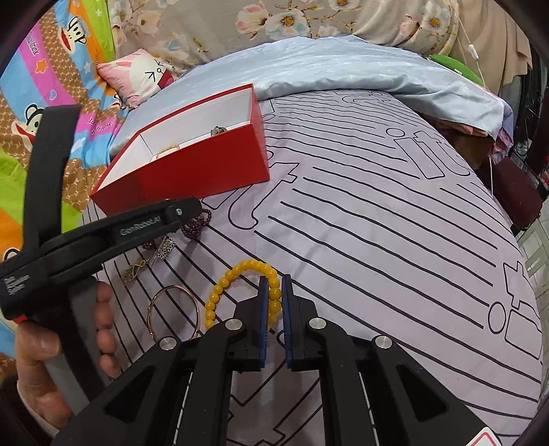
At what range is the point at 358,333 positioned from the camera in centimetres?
11.7

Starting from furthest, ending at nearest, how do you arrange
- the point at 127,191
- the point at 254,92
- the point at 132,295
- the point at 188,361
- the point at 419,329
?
1. the point at 254,92
2. the point at 127,191
3. the point at 132,295
4. the point at 419,329
5. the point at 188,361

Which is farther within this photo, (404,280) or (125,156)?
(125,156)

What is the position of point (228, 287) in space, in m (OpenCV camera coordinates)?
(-0.036, 0.044, 0.158)

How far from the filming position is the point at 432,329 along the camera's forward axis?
3.99 inches

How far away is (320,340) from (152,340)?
0.491 feet

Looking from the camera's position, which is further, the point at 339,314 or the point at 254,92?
the point at 254,92

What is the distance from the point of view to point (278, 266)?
0.523 ft

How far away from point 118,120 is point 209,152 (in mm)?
696

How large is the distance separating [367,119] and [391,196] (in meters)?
0.157

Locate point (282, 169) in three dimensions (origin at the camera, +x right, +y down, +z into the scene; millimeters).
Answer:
(8, -66, 223)

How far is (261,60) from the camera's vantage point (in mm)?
614

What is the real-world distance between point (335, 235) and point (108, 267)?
0.263m

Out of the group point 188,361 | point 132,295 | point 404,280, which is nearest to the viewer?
point 188,361

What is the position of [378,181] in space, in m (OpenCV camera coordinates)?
(0.098, -0.047, 0.183)

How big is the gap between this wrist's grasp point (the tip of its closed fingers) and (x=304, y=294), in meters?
0.024

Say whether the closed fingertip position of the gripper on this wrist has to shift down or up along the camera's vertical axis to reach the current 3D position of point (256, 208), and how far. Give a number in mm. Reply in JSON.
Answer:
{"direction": "up", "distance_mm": 58}

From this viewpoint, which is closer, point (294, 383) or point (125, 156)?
point (294, 383)

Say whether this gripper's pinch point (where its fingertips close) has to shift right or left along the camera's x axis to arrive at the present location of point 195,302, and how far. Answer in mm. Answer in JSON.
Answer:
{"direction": "left", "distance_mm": 66}

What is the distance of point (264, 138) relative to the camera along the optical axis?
25.2 cm

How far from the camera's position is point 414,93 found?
1.041ft

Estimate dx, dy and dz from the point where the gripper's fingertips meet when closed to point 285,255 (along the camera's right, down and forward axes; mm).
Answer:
(7, -18, 34)

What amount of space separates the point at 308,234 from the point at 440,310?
120 millimetres

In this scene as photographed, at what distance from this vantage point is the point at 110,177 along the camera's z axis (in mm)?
234

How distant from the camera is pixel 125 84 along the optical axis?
0.612 m

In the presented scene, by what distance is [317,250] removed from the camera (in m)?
0.159

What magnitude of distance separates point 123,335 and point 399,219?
27.2 cm
